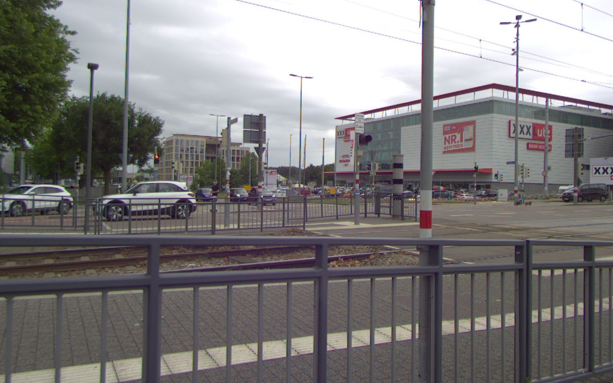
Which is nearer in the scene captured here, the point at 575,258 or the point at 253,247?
the point at 575,258

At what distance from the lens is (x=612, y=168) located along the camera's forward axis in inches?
2761

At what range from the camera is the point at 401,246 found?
30.5 ft

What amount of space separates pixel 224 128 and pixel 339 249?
22.6ft

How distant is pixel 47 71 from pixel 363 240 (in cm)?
2437

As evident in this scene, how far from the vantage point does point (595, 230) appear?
13144mm

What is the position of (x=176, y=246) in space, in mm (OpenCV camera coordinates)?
(-2957, 1185, 9925)

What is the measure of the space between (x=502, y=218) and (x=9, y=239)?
15685 mm

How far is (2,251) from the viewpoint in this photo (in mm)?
8385

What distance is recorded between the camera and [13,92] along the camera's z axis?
82.9ft

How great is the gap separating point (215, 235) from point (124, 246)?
252 centimetres

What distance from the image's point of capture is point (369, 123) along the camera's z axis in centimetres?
1503

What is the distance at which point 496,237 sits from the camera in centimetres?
1135

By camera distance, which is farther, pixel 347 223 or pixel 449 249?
pixel 347 223

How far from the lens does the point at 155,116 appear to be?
47.3m

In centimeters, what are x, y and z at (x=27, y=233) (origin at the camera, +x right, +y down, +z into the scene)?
(-665, 96, 1033)

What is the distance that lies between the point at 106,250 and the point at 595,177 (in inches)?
3212

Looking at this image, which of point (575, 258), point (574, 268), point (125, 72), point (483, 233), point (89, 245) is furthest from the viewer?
point (125, 72)

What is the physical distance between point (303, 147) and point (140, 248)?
70.6 meters

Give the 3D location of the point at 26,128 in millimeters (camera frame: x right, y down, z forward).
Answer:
(-17403, -3778, 26768)

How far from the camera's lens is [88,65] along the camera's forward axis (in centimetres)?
1229

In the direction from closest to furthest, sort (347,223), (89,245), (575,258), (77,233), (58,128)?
1. (575,258)
2. (89,245)
3. (77,233)
4. (347,223)
5. (58,128)

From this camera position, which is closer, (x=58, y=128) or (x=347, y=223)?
(x=347, y=223)
